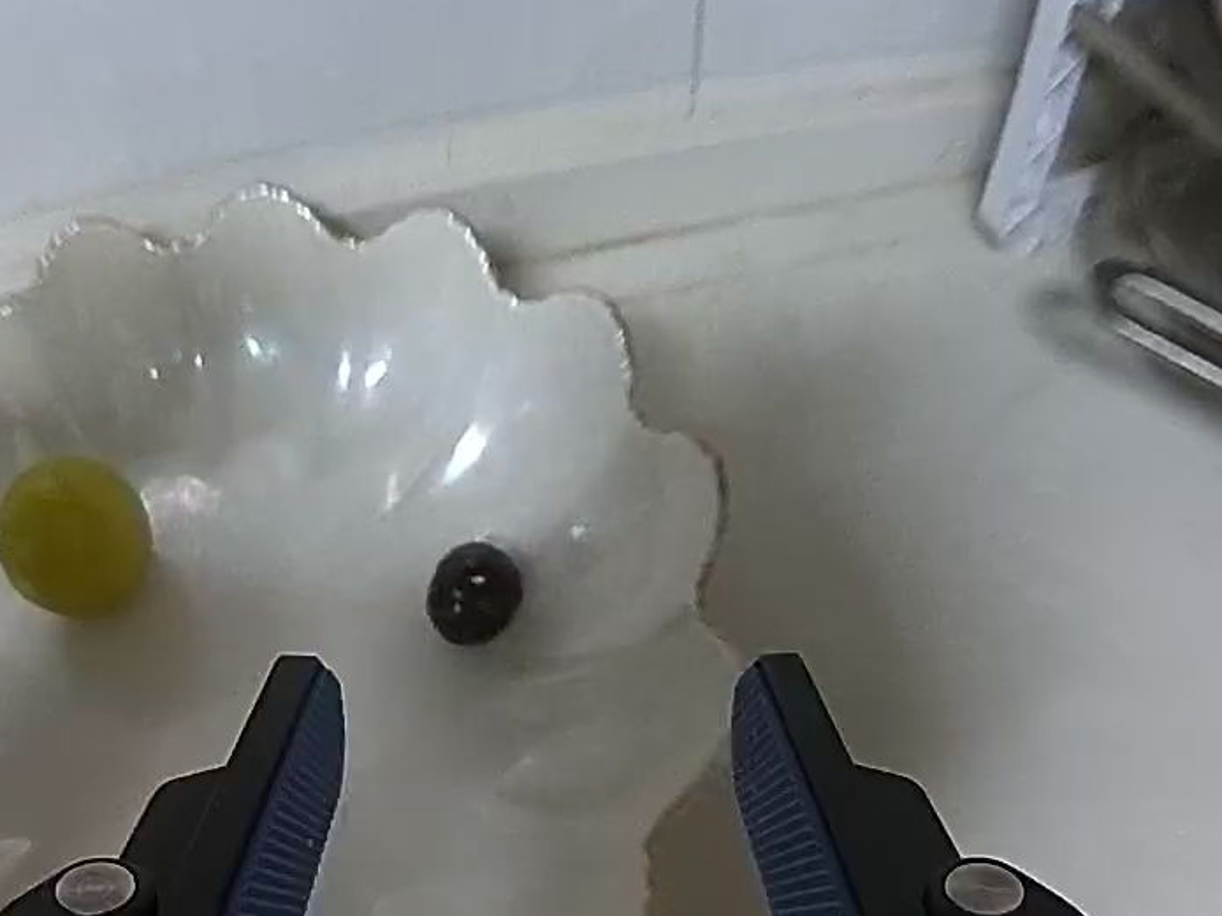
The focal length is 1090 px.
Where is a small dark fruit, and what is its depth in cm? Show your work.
Position in the image: (477, 581)
Opposite edges: (436, 631), (510, 556)
Span in pixels = sqrt((510 - 436)^2 + (631 - 556)^2) = 105 px
True span: about 3.0 cm
Distance from the camera = focal length * true span / span in pixels = 1090 * 3.0 / 105 = 31.1 cm
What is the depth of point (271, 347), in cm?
34.7
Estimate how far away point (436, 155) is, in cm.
38.7
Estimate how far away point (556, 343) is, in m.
0.311
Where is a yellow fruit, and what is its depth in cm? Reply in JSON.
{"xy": [65, 526], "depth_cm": 28.9}
